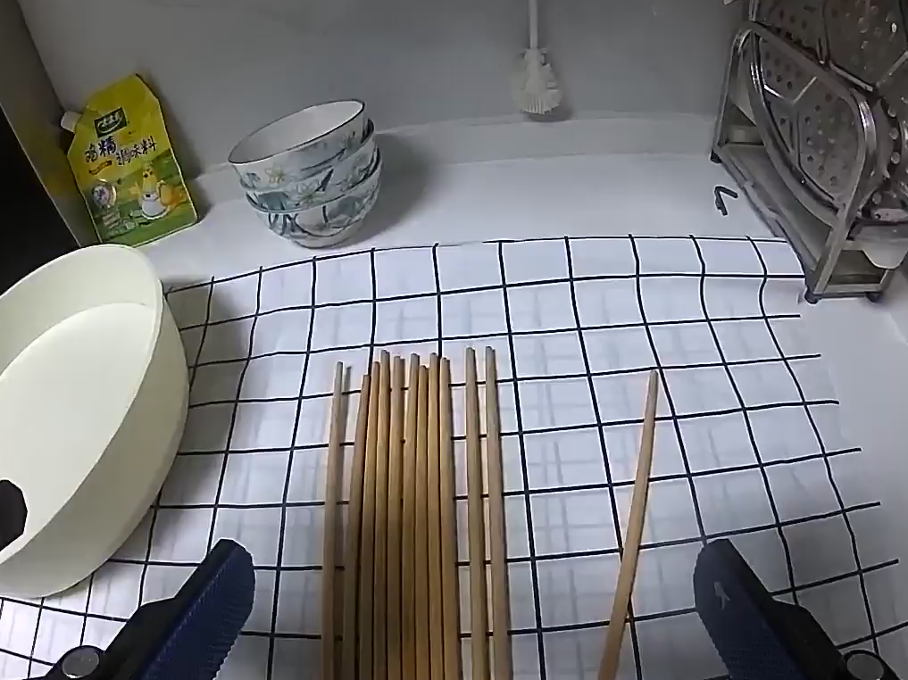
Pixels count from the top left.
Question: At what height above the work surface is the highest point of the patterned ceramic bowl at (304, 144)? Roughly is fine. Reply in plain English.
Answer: Its top is 11 centimeters up.

